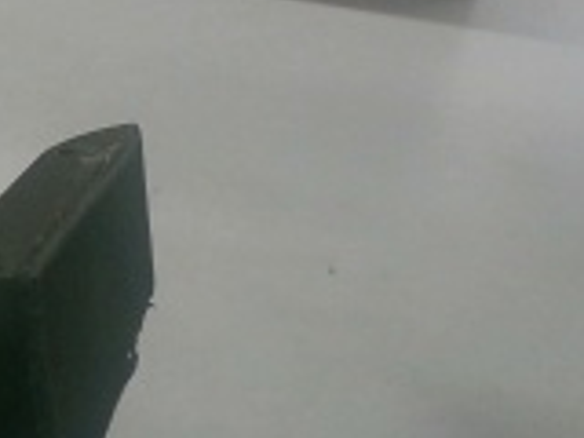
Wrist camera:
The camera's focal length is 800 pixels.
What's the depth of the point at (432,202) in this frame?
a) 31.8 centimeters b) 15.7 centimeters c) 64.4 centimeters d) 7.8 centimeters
b
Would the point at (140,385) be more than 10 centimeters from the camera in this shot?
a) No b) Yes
b
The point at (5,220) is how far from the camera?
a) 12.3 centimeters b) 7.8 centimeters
b
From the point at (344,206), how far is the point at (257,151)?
2.3 centimeters
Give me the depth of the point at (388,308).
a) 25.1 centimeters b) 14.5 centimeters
b
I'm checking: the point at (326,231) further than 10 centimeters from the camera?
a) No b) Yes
b
